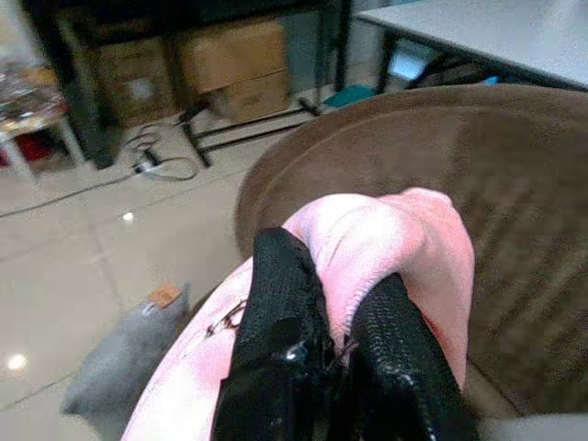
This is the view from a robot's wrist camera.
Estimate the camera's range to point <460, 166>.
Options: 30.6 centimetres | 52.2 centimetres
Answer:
52.2 centimetres
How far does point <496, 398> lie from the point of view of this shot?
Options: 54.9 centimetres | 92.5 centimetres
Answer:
54.9 centimetres
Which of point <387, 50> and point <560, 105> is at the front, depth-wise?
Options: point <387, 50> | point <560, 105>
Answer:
point <560, 105>
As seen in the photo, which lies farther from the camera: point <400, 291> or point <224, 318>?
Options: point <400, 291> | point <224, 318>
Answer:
point <224, 318>
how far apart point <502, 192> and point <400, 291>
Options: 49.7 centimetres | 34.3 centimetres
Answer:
49.7 centimetres
